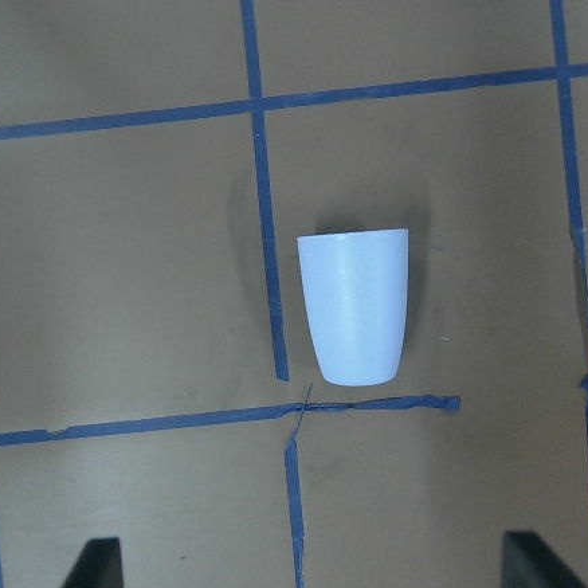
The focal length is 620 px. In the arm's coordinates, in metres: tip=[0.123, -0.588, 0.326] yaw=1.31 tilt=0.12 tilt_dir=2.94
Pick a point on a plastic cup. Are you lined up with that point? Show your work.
Plastic cup: at (353, 271)
Where the gripper would land: (284, 402)
Error right in the picture ≈ 0.047 m
Error up in the picture ≈ 0.095 m
Picture right, in the arm's axes = (cos(yaw), sin(yaw)) = (cos(1.31), sin(1.31)) = (0.258, 0.966)
Picture up, in the arm's axes = (-sin(yaw), cos(yaw)) = (-0.966, 0.258)
Move = error right × picture right + error up × picture up = 0.047 × (0.258, 0.966) + 0.095 × (-0.966, 0.258) = (-0.080, 0.070) m
New position = tip + move = (0.123, -0.588) + (-0.080, 0.070) = (0.043, -0.518) m
Length of the move = √((-0.080)² + 0.070²) = 0.106 m
Lined up (within 0.02 m)? 0.106 ≥ 0.02, so no
